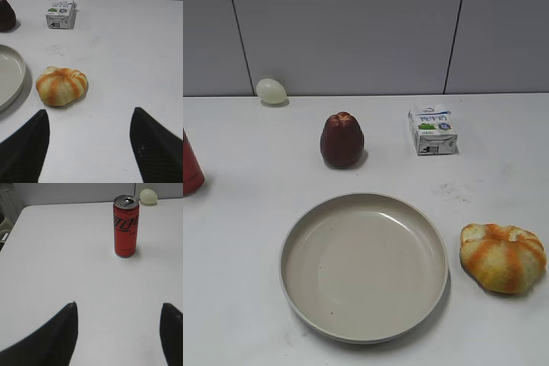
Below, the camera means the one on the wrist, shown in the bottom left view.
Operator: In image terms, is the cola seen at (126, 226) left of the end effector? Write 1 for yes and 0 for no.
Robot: 0
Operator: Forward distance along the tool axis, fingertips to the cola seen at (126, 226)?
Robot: around 302 mm
